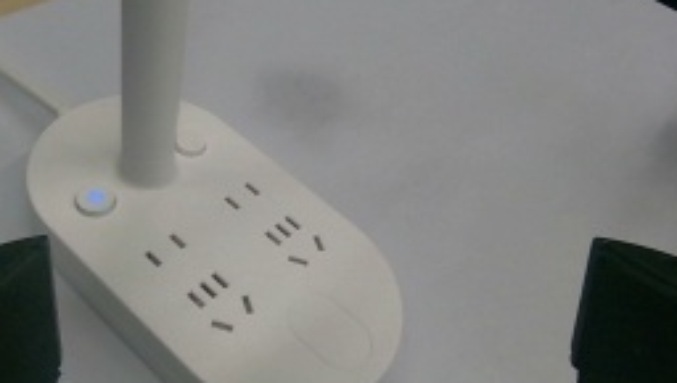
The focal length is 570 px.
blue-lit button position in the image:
(x=96, y=199)
